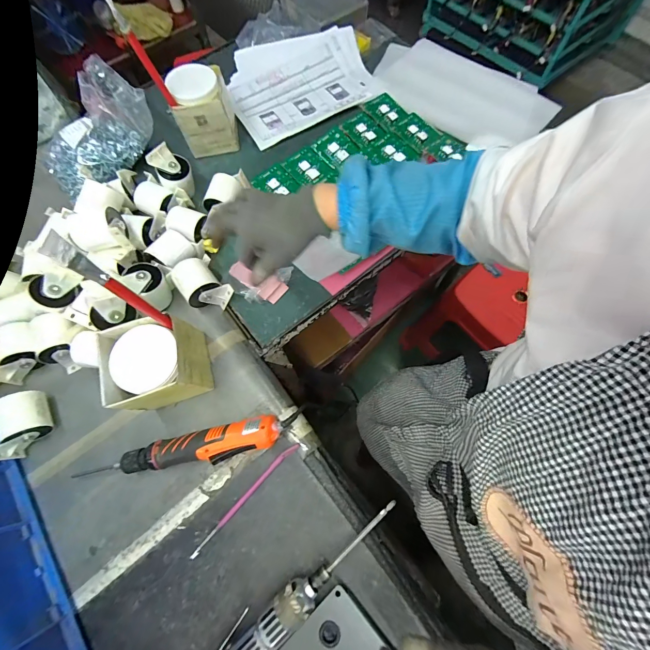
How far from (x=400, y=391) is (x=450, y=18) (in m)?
2.66

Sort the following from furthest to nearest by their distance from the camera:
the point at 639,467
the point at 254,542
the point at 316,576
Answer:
the point at 254,542, the point at 316,576, the point at 639,467

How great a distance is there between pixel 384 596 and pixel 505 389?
365 millimetres

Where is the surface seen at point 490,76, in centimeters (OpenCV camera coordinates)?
(40.0, -60.1, 75.3)

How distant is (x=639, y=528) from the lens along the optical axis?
0.15m

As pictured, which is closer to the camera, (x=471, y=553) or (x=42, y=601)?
(x=471, y=553)

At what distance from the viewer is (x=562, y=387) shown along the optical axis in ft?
0.58

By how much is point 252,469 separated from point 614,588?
1.317 ft

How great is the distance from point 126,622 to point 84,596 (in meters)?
0.07

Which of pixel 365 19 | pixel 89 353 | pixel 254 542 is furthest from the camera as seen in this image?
pixel 365 19

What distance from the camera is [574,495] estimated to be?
0.584 feet

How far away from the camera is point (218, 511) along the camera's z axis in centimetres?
44.3

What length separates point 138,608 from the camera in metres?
0.41

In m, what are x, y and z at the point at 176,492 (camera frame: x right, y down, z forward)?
(-0.219, 0.247, 0.459)

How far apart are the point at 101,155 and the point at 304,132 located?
432 millimetres

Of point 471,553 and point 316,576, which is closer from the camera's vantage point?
point 471,553

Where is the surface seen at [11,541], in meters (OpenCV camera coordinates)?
(-0.427, 0.295, 0.424)

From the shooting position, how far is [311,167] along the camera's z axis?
608 millimetres

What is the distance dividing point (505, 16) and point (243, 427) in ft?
8.38

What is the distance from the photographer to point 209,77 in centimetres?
63.6

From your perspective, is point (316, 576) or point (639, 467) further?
point (316, 576)

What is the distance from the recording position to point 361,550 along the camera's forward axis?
0.42 metres

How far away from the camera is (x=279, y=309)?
21.67 inches
